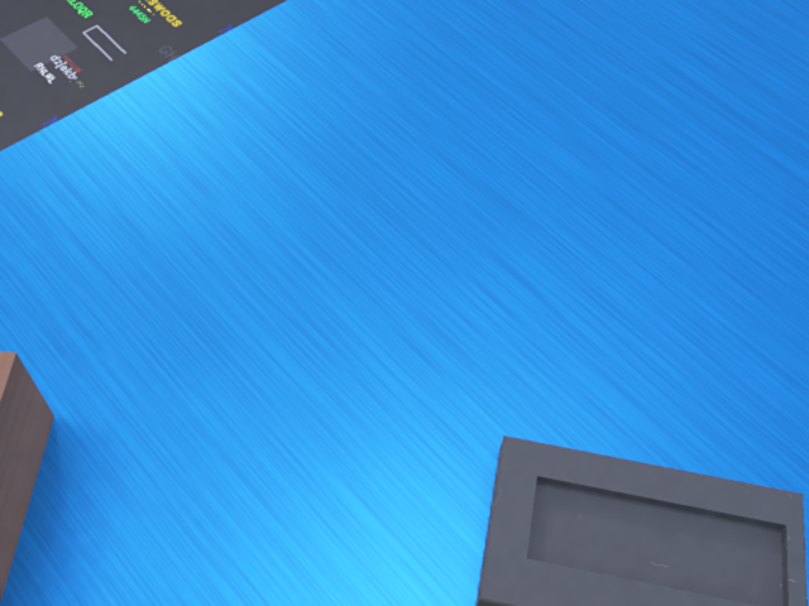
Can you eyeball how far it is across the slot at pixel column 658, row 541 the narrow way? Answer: approx. 24 millimetres
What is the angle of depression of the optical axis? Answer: approx. 57°
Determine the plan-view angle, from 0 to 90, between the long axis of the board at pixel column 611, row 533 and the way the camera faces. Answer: approx. 82°
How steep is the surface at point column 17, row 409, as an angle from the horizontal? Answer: approx. 90°
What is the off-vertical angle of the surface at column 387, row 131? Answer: approx. 90°
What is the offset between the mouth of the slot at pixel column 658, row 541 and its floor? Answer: approx. 4 millimetres
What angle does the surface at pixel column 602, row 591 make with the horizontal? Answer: approx. 0°
